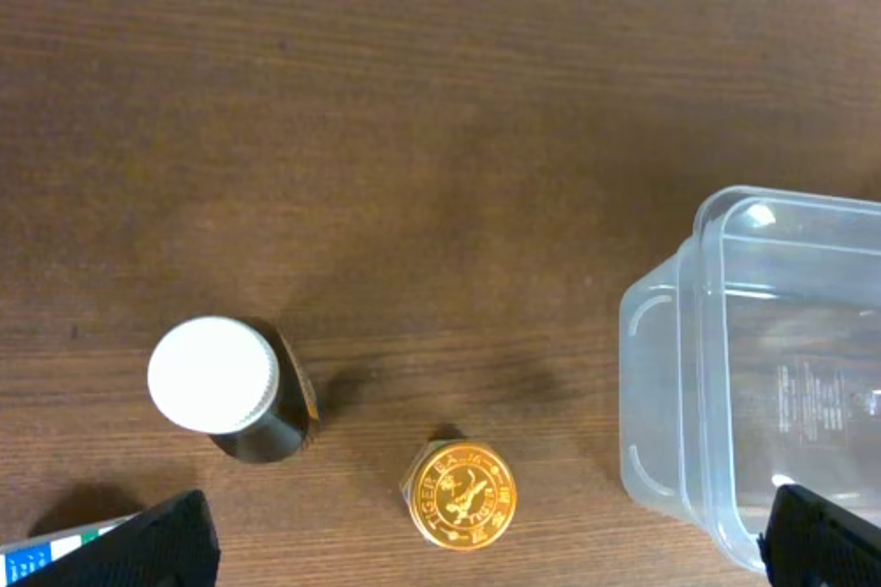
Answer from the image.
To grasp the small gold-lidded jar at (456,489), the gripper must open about 41 millimetres.
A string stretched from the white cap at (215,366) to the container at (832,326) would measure 315 millimetres.
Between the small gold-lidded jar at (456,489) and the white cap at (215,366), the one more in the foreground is the white cap.
